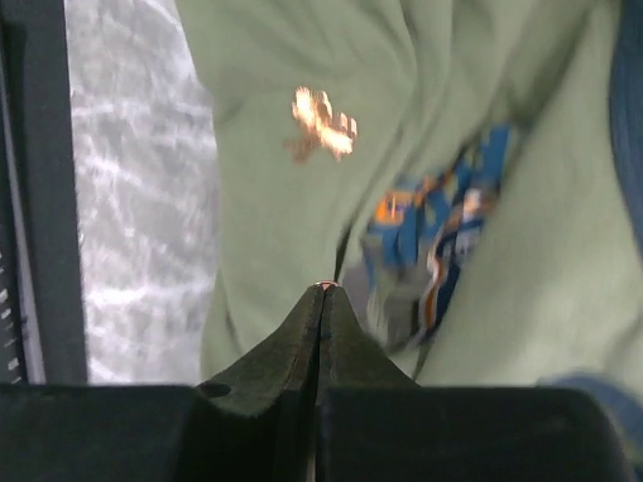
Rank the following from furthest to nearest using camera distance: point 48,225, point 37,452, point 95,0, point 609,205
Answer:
point 48,225
point 95,0
point 609,205
point 37,452

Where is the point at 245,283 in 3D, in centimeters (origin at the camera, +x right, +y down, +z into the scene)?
(-3.2, 1.8, 21.4)

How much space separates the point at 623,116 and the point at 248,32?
13.8 cm

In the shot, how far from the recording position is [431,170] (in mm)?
194

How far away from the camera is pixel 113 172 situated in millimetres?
224

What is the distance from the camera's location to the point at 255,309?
0.217 meters

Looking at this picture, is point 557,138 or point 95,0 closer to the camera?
point 557,138

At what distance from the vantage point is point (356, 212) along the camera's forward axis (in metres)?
0.204

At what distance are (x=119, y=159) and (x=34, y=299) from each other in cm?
9.1

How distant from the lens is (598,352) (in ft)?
0.656

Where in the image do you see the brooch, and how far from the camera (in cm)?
[324,126], 19.4 cm

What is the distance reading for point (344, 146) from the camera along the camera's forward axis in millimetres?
195

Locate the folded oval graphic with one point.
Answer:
(433, 225)

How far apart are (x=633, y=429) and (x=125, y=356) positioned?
25.2cm

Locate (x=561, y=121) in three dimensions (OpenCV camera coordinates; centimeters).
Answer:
(8.6, -4.3, 17.3)

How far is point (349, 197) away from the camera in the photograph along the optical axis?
201mm

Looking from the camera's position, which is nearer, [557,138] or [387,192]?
[557,138]

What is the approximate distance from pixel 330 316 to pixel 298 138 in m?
0.100

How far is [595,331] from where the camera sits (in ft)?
0.621
